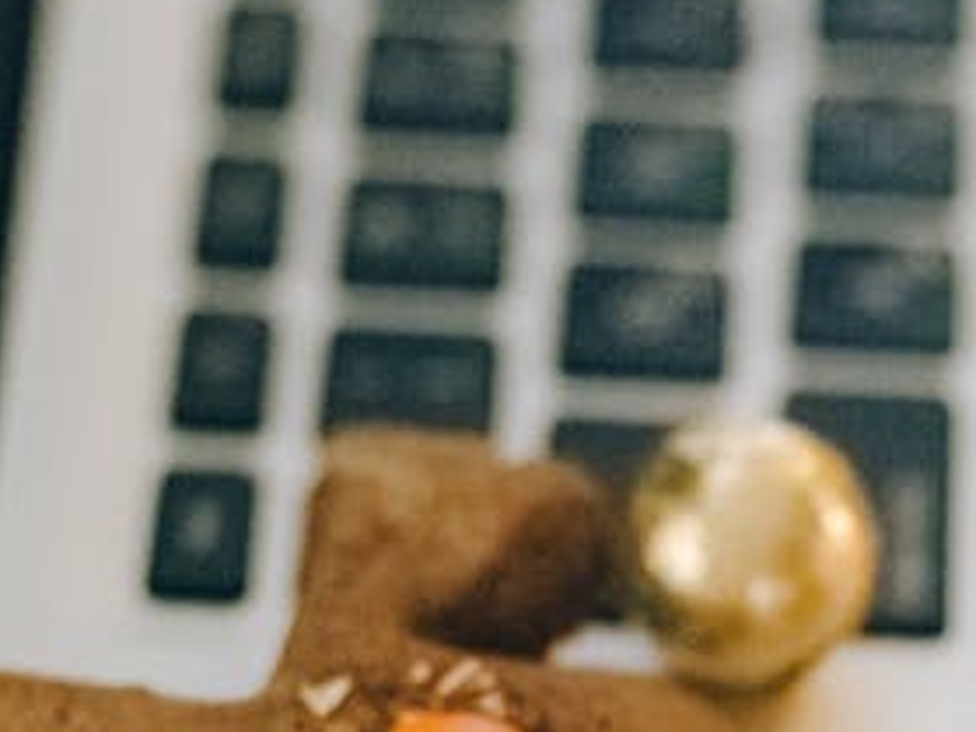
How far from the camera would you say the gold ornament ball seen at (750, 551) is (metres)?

0.460 metres

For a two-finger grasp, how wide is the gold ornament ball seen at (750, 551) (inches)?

0.8 inches

